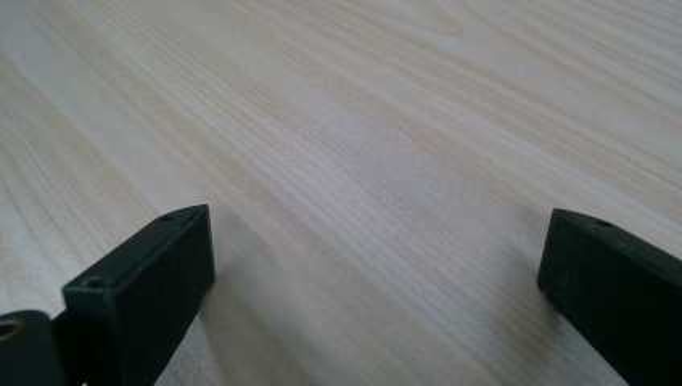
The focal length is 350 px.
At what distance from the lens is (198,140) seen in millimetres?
120

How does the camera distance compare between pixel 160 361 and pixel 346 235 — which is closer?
pixel 160 361

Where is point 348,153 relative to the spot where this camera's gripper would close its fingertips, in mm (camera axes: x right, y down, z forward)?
(-6, -22, 5)

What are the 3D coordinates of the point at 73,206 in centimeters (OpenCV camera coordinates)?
(-8.4, 0.4, 10.9)

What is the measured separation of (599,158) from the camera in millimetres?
116

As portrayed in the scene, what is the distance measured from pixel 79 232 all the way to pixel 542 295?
137 millimetres

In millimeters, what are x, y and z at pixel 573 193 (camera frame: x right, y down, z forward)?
(74, 0, 110)

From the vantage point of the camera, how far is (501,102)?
12.7cm

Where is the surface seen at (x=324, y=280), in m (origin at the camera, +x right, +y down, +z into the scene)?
(-0.004, 0.024, 0.099)

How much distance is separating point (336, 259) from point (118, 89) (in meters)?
0.106

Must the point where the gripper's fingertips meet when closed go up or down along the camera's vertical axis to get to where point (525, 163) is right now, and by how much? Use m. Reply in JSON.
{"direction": "up", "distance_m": 0.018}

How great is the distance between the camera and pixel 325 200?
0.110 metres

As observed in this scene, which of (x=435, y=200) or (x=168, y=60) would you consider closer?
(x=435, y=200)

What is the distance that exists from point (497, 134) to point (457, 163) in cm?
2.0

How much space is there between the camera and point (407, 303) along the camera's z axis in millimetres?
96

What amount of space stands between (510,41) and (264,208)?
4.70 inches

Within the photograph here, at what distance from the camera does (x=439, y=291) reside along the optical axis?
0.097 meters

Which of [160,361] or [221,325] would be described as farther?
[221,325]

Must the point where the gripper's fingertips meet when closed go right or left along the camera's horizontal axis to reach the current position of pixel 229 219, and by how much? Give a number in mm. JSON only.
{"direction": "left", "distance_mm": 43}

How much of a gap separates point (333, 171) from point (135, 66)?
92 mm

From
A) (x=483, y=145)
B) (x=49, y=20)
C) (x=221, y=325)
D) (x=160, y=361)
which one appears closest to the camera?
(x=160, y=361)

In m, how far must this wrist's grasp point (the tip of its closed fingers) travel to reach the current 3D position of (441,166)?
0.030

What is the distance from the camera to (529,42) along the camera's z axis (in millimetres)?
141

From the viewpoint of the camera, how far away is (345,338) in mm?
92

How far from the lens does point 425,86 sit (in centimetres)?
13.1

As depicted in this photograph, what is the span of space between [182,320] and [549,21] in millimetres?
174

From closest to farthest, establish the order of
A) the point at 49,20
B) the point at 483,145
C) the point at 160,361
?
the point at 160,361, the point at 483,145, the point at 49,20
